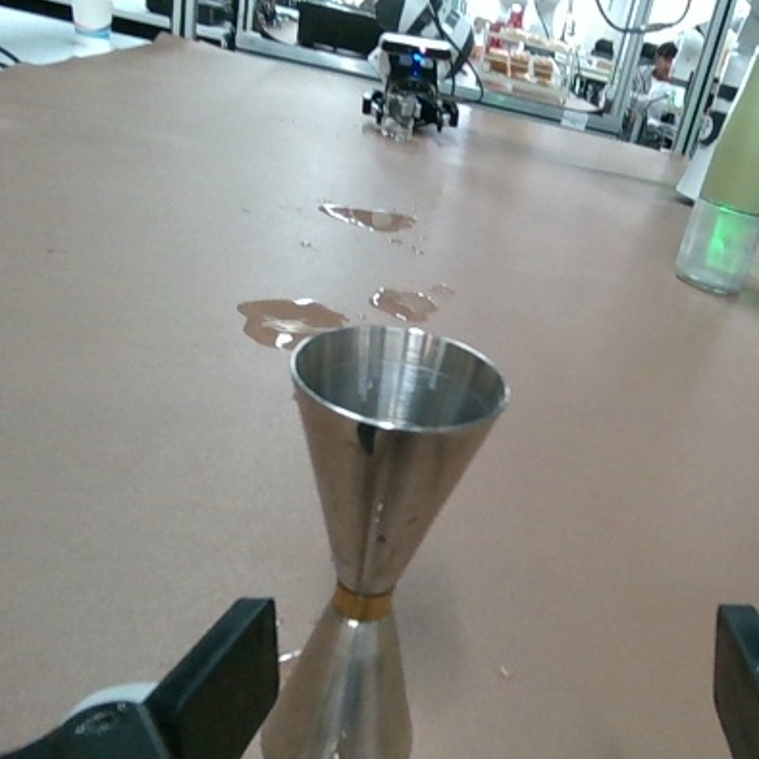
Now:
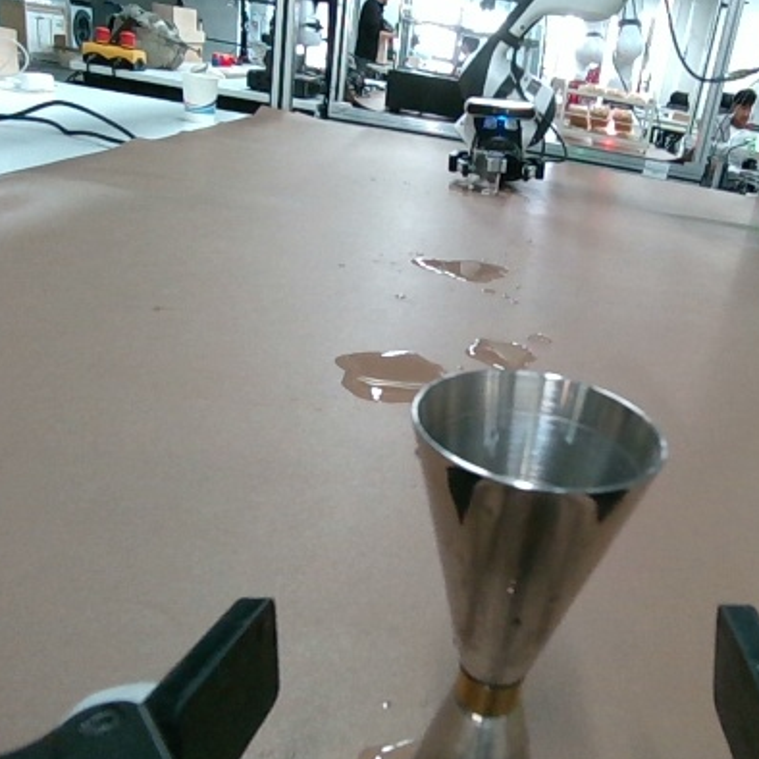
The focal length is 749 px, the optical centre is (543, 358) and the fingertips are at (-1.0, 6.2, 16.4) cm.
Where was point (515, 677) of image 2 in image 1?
[384, 587]
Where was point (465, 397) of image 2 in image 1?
[339, 349]
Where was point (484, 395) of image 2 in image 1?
[357, 348]
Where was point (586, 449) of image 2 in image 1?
[445, 394]
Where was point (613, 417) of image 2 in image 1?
[467, 366]
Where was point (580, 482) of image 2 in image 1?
[439, 422]
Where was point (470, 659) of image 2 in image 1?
[344, 573]
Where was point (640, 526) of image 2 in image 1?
[524, 470]
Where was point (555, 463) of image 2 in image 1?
[418, 406]
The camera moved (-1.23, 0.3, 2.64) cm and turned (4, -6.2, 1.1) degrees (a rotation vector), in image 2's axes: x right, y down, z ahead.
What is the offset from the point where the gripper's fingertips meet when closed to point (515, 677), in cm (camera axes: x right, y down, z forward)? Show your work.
Match in image 1: (384, 587)
Lens distortion: small
Corrected for the turn = (384, 587) rotated by (-4, 6.2, -1.1) degrees = (469, 643)
Disparity in x = 469 - 515 = -46 px
Pixels from centre = 469 - 543 = -74 px
Depth = (focal length × move right - pixels from centre × move ahead) / disparity = (749 × (-1.23) - (-74) × 2.64) / (-46) = (-921.27 - (-195.36)) / (-46) = -725.91 / (-46) = 15.8 cm
Right of the camera = (x - centre x) × depth / focal length = (515 - 543) × 15.8 / 749 = -0.6 cm
Down from the camera = (y - centre y) × depth / focal length = (677 - 358) × 15.8 / 749 = 6.7 cm
From the fingertips = (right, down, depth) - fingertips = (-0.6, 6.7, 15.8) - (-1.0, 6.2, 16.4) = (0.4, 0.5, -0.6) cm
Between the fingers? yes
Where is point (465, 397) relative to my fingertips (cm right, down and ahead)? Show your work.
Match in image 1: (339, 349)
Lens distortion: small
Corrected for the turn = (339, 349) rotated by (-4, 6.2, -1.1) degrees = (424, 404)
Disparity in x = 424 - 465 = -41 px
Pixels from centre = 424 - 543 = -119 px
Depth = (focal length × move right - pixels from centre × move ahead) / disparity = (749 × (-1.23) - (-119) × 2.64) / (-41) = (-921.27 - (-314.16)) / (-41) = -607.11 / (-41) = 14.8 cm
Right of the camera = (x - centre x) × depth / focal length = (465 - 543) × 14.8 / 749 = -1.5 cm
Down from the camera = (y - centre y) × depth / focal length = (397 - 358) × 14.8 / 749 = 0.8 cm
From the fingertips = (right, down, depth) - fingertips = (-1.5, 0.8, 14.8) - (-1.0, 6.2, 16.4) = (-0.5, -5.4, -1.6) cm
Between the fingers? no
